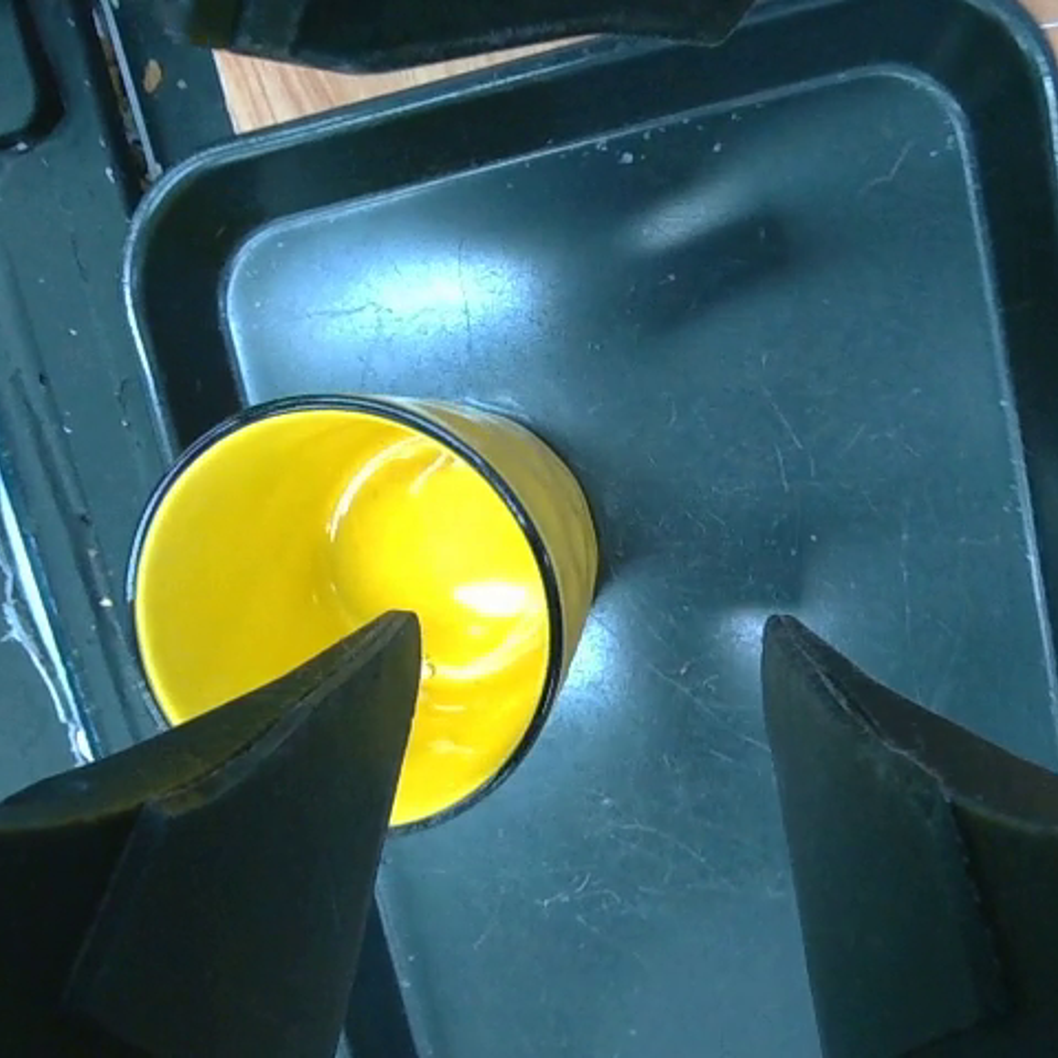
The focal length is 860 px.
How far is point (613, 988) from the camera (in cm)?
26.5
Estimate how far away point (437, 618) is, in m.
0.236
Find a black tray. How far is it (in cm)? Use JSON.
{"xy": [805, 331], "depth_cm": 23.2}
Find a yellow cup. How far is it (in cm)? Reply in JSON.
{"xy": [344, 574], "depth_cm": 23.3}
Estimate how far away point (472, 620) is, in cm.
23.5
